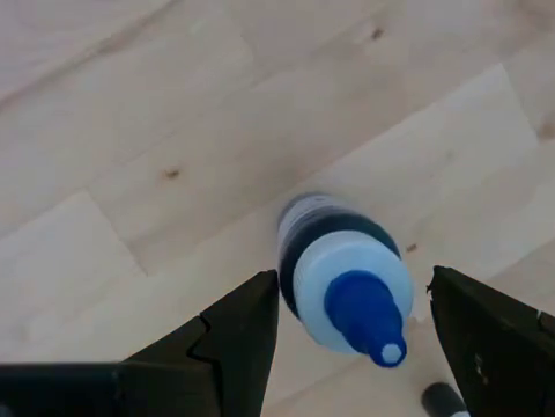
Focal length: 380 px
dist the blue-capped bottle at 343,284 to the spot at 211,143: 11.0 centimetres
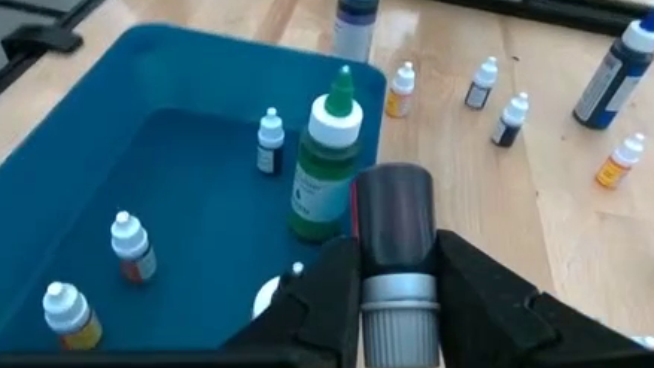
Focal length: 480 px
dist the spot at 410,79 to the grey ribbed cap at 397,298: 32.1 centimetres
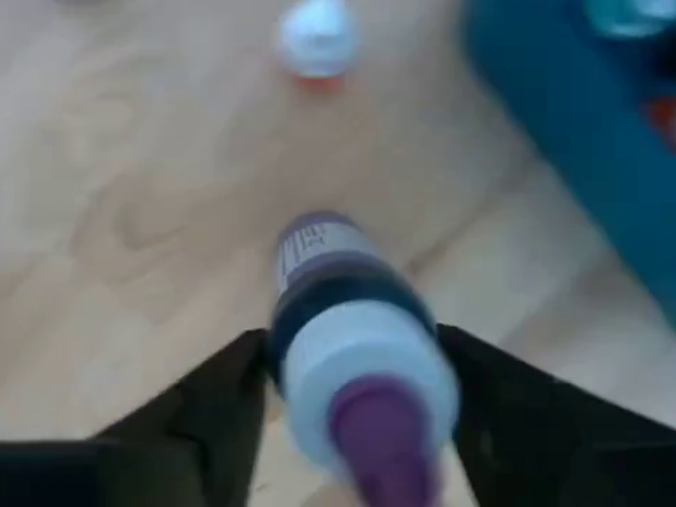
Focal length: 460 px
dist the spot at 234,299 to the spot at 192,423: 11.1 centimetres
